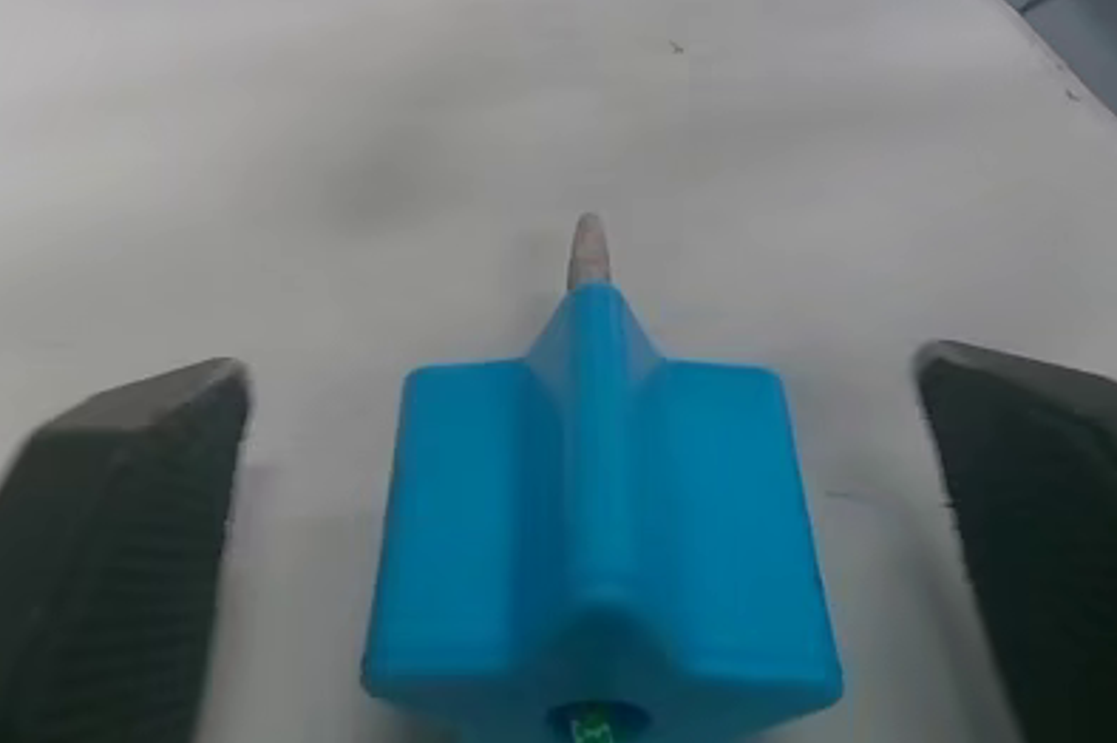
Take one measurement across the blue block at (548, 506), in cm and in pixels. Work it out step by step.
Real size: about 3.8 cm
Opposite edges: (424, 370), (756, 734)
Size in the image = sqrt((756 - 424)^2 + (734 - 370)^2) = 493 px
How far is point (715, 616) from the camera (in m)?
0.076
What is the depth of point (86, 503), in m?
0.075
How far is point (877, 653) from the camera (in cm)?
9.7
